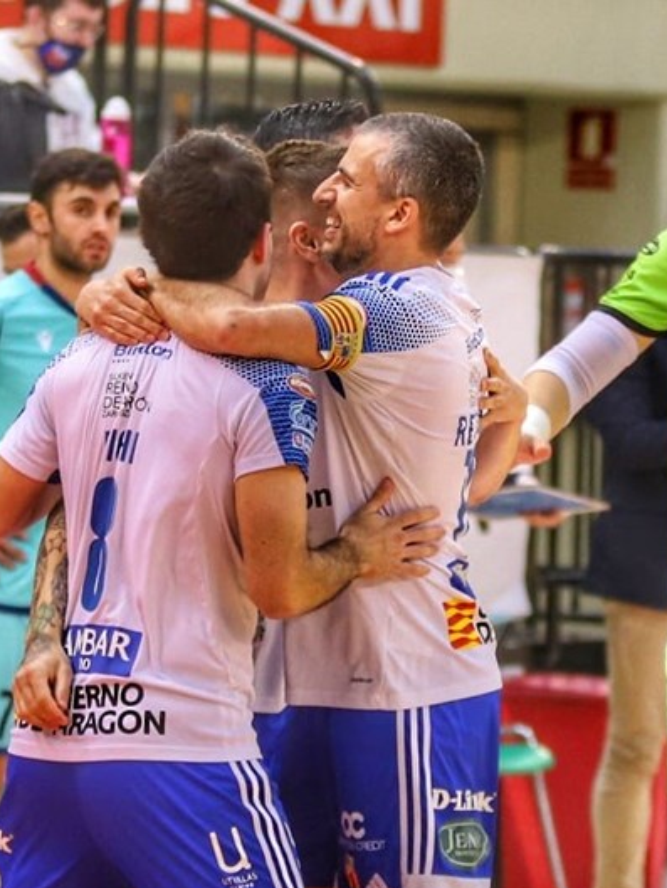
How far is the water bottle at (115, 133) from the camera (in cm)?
1867.2
